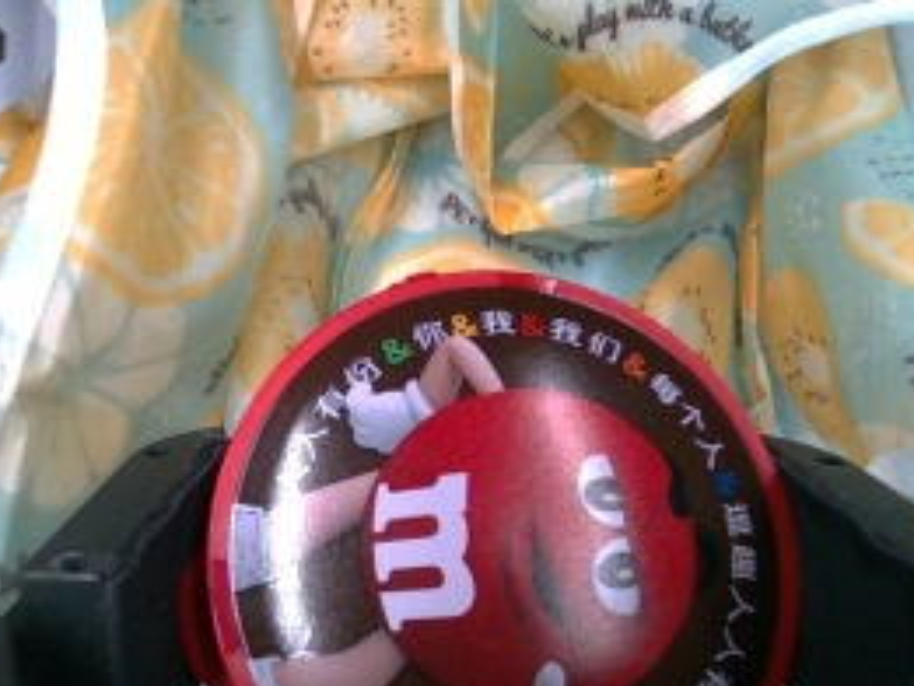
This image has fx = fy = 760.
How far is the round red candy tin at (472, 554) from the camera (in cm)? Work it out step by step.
Actual size ≈ 6.1 cm
Edge pixels: (208, 554), (793, 554)
Size in the image = 793 − 208 = 585 px
Distance from the camera = focal length × actual size / size in the image = 760 × 6.1 / 585 = 7.9 cm
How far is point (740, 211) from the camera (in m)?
0.19
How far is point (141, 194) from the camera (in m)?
0.12
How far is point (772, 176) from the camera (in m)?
0.17
